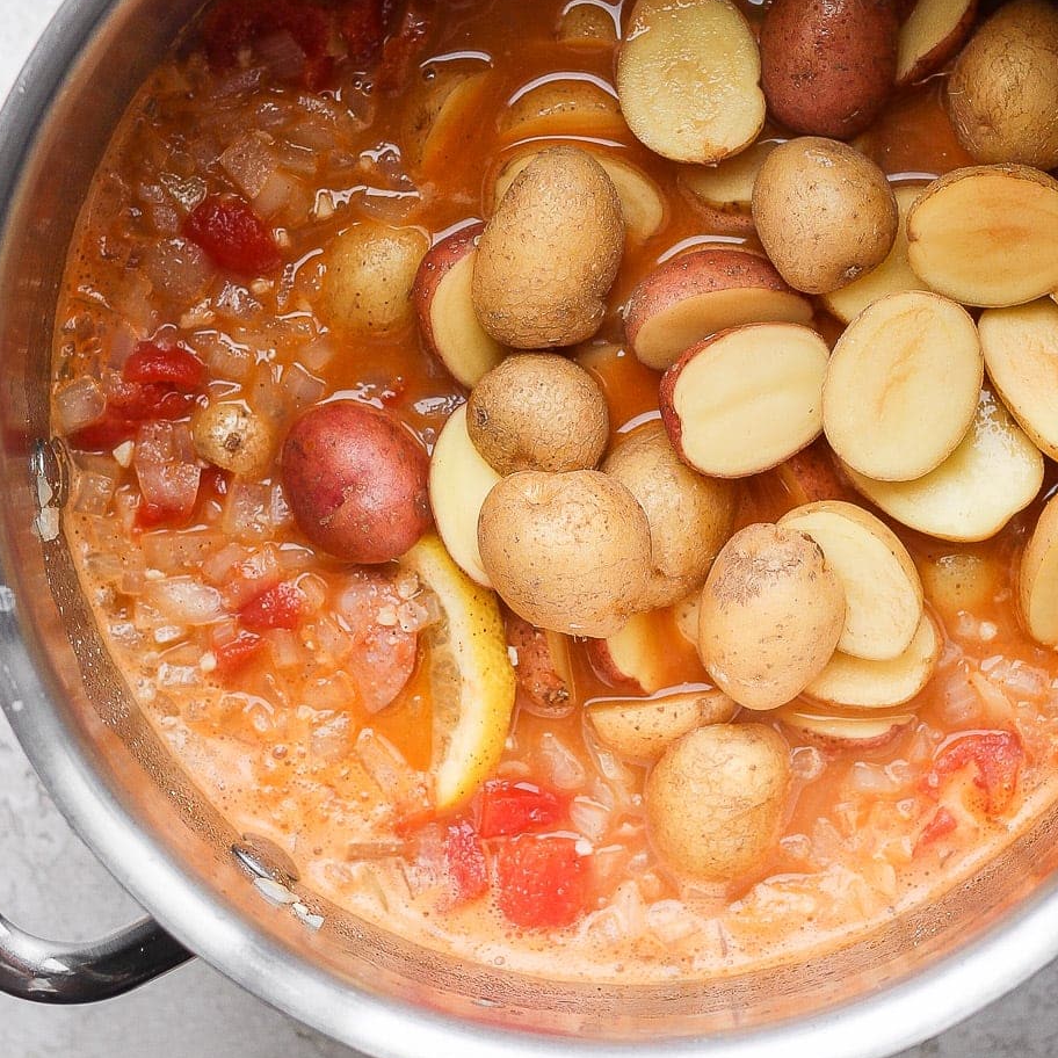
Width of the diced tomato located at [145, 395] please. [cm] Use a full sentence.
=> The breadth of the diced tomato located at [145, 395] is about 1.5 cm.
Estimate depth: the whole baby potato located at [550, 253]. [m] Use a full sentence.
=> The depth of the whole baby potato located at [550, 253] is 0.438 m.
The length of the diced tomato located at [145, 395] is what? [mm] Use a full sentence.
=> The overall length of the diced tomato located at [145, 395] works out to 33 mm.
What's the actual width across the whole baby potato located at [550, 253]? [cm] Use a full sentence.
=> The real width of the whole baby potato located at [550, 253] is roughly 2.9 cm.
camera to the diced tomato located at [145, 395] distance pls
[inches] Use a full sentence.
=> Seen from the camera, the diced tomato located at [145, 395] lies at a depth of 18.4 in.
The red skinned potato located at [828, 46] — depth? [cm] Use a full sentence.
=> The z-distance from the camera to the red skinned potato located at [828, 46] is 44.9 cm.
